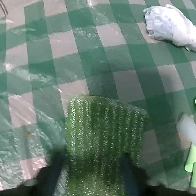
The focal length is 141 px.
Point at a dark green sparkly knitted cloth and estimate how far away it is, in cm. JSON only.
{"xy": [103, 138], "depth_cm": 12.8}
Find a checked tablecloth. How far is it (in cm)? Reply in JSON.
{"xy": [36, 60], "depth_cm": 14.6}
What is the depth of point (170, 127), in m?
0.141
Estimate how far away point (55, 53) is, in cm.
14.8
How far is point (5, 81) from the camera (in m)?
0.140
